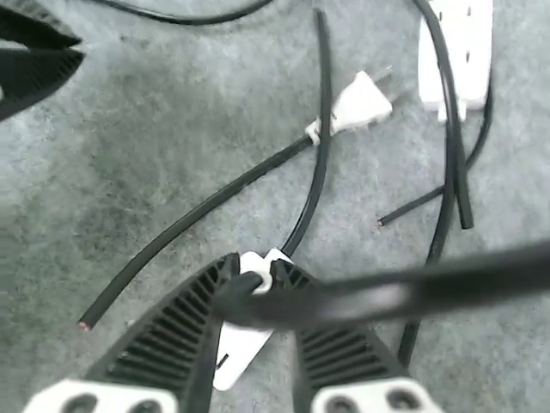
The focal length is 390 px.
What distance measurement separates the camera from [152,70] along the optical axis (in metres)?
0.192

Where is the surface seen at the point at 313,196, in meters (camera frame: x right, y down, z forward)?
(0.020, -0.003, 0.182)

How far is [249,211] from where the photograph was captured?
18.1 centimetres

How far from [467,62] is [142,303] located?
0.592 feet

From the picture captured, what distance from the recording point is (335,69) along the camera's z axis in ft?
0.639

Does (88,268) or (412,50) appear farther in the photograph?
(412,50)

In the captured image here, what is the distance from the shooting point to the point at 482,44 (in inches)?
6.89

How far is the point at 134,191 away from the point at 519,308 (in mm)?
184

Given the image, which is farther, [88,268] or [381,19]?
[381,19]

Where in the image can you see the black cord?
[386,293]

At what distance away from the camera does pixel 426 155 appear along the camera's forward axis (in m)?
0.188

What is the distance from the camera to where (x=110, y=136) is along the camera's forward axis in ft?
0.611

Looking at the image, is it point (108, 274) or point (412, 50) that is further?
point (412, 50)

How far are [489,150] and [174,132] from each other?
0.152 m

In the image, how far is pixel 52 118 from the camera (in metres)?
0.188

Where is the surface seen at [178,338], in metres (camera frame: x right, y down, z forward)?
(-0.022, 0.032, 0.092)

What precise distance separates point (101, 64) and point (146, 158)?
0.053 metres

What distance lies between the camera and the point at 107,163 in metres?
0.184
